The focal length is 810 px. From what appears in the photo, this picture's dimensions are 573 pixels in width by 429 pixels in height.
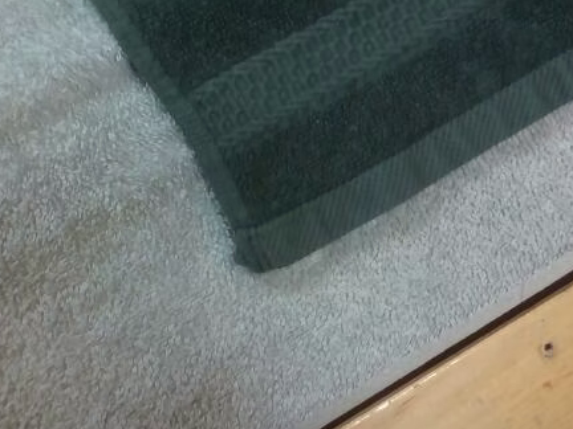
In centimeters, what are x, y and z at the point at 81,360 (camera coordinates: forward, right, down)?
(29.2, -7.4, 5.3)

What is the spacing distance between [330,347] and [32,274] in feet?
0.371

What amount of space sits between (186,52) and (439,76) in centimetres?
9.5

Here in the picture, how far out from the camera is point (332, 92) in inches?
11.86

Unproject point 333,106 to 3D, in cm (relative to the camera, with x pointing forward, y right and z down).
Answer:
(30.1, 1.7, -4.0)

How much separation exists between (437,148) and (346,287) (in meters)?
0.063

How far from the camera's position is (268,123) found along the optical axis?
29.7 cm

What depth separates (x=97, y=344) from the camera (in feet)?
0.960

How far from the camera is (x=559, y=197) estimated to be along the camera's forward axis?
31.9cm

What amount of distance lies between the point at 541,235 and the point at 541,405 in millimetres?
68

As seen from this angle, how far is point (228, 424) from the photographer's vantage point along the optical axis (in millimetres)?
302

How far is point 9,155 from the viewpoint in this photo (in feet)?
0.931

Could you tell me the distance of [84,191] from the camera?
0.289 m

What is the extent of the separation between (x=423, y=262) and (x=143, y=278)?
10.6cm

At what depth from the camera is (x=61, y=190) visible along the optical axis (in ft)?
0.943

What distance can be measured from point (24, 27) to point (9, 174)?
0.051 m

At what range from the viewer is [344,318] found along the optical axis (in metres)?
0.307

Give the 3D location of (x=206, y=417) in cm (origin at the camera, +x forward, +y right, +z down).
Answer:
(30.1, -3.0, 7.6)
